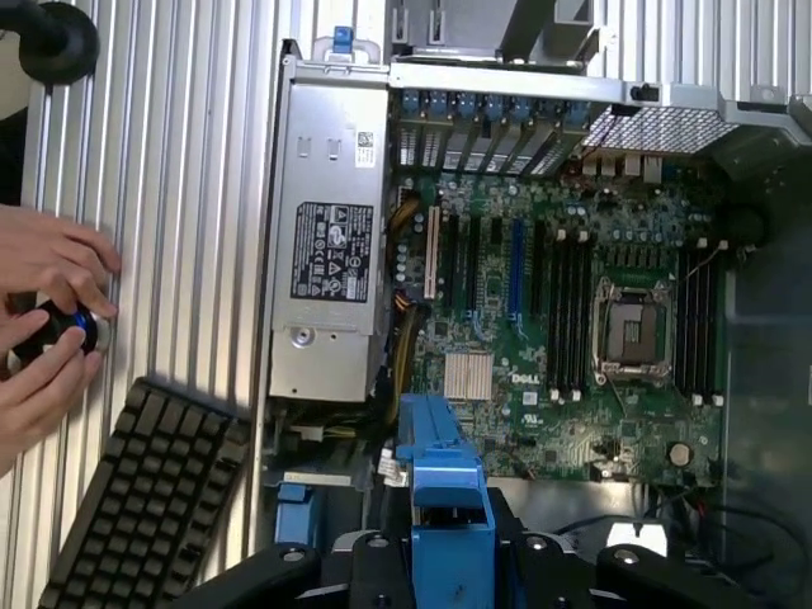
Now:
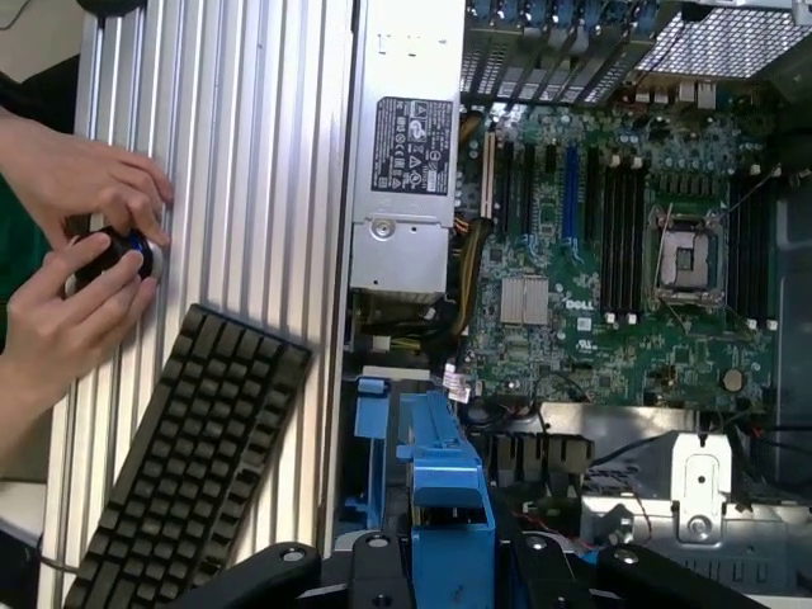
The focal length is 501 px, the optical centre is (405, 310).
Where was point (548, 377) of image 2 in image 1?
[493, 452]
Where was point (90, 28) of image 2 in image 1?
[37, 95]
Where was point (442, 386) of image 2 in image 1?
[377, 473]
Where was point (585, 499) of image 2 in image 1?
hidden
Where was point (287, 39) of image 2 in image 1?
[234, 108]
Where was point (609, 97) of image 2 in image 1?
[556, 168]
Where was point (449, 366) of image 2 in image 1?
[386, 451]
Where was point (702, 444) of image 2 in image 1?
[637, 534]
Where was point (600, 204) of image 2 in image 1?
[547, 277]
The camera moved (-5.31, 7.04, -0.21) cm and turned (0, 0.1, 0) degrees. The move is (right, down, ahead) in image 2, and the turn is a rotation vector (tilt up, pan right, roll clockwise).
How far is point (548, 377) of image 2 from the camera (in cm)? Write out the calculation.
Match in image 1: (493, 452)
Lens distortion: small
With the camera's turn undone = (493, 452) rotated by (0, -0.1, 0) degrees = (492, 452)
Disparity in y = 452 - 377 = 75 px
Pixels from centre = 452 - 310 = 142 px
Depth = (focal length × move down - pixels from centre × move ahead) / disparity = (501 × 7.04 - 142 × (-0.21)) / 75 = (3527.04 - (-29.82)) / 75 = 3556.86 / 75 = 47.4 cm
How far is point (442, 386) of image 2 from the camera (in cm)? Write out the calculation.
Match in image 1: (377, 473)
Lens distortion: small
With the camera's turn undone = (377, 473) rotated by (0, -0.1, 0) degrees = (376, 473)
Disparity in y = 473 - 386 = 87 px
Pixels from centre = 473 - 310 = 163 px
Depth = (focal length × move down - pixels from centre × move ahead) / disparity = (501 × 7.04 - 163 × (-0.21)) / 87 = (3527.04 - (-34.23)) / 87 = 3561.27 / 87 = 40.9 cm
